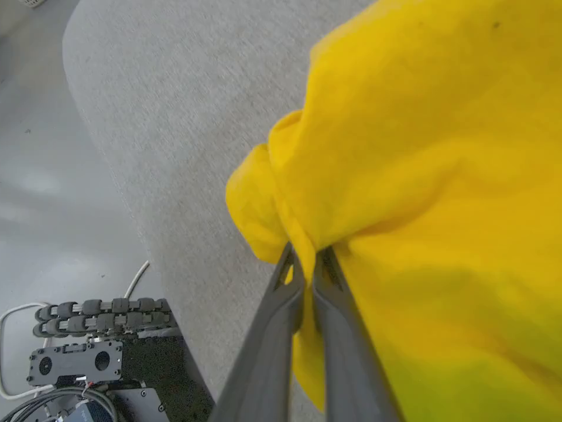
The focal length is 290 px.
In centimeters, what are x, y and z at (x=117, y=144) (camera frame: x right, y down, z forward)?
(-11.6, -4.8, 21.7)

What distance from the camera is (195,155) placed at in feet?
0.596

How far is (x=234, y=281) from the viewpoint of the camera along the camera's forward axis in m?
0.157

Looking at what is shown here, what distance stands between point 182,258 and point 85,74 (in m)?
0.200

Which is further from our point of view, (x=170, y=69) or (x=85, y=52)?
(x=85, y=52)

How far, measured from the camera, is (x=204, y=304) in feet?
0.533

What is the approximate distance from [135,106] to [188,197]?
90mm

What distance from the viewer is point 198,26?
20.2cm

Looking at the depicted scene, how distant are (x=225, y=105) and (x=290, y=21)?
0.205 ft

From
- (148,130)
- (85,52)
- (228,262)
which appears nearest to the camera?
(228,262)

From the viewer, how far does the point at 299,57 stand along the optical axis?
6.39 inches

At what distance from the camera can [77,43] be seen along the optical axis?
0.279m

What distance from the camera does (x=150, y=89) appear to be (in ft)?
0.692

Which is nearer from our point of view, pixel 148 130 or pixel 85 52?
pixel 148 130

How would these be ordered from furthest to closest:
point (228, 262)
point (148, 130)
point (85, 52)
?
point (85, 52) > point (148, 130) > point (228, 262)

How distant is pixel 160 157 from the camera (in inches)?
7.67

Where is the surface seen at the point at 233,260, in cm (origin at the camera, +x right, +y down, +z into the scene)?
(-2.6, 2.6, 15.9)

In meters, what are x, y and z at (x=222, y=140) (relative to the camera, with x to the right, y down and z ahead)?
(-0.035, -0.041, 0.175)

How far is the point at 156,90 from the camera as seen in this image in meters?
0.208

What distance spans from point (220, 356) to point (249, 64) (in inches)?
6.47

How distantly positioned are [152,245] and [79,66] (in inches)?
7.71

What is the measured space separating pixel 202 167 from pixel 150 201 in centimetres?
4.4
